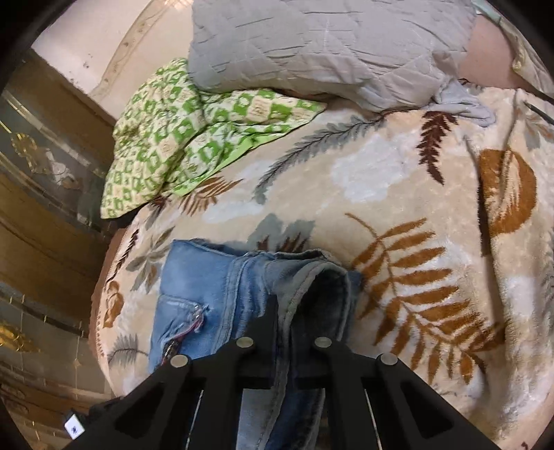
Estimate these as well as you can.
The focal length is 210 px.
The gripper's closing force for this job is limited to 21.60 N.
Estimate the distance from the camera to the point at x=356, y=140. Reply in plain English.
Approximately 24.2 centimeters.
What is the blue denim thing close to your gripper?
A piece of denim clothing
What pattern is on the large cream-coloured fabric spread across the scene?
Brown and grey leaves
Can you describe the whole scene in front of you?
You are looking down at a cream bedspread printed with brown and grey leaves. A blue denim garment lies crumpled near your dark gripper, with a green and white patterned cloth beyond it. A grey quilted item lies at the far side, and there is a brown wooden surface to the left.
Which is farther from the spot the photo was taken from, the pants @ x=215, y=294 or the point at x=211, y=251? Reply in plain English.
I think the point at x=211, y=251.
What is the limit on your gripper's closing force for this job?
21.60 N
